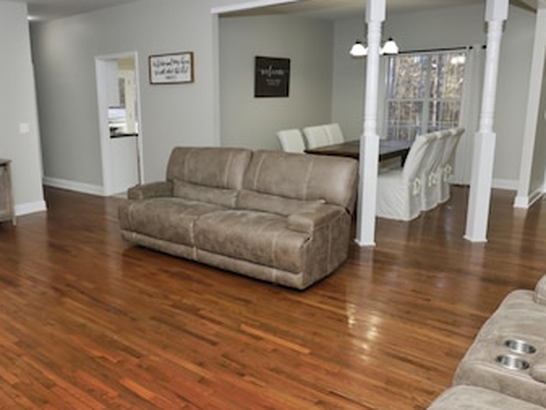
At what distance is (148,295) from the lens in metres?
3.63

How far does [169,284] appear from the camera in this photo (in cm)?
386

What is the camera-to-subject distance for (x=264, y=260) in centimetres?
382

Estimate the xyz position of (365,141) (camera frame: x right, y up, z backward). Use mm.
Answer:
(824, 594, -4871)

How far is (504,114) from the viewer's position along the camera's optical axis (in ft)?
25.9

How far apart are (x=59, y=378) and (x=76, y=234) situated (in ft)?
9.42

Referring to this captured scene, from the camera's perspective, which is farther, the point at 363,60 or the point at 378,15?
the point at 363,60

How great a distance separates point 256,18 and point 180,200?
3471 millimetres

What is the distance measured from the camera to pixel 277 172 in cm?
455

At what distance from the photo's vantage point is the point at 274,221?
4.08m

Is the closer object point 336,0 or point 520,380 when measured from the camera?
point 520,380

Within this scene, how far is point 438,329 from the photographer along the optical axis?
334 centimetres

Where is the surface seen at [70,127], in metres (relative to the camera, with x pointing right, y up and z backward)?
(-3.11, 1.20, -7.22)

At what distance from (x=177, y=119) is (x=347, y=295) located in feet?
10.8

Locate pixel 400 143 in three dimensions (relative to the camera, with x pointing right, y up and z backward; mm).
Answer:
(1661, 836, -7113)

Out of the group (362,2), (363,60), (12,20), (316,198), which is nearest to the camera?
(316,198)

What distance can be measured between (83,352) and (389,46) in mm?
5565

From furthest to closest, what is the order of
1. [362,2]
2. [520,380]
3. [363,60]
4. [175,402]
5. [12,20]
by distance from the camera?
[363,60] → [362,2] → [12,20] → [175,402] → [520,380]

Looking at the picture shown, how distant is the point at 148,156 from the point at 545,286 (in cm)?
495

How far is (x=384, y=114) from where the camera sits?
8.68m

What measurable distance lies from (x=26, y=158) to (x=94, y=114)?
1.25 m

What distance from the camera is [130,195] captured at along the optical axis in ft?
15.6

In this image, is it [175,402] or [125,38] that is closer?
[175,402]
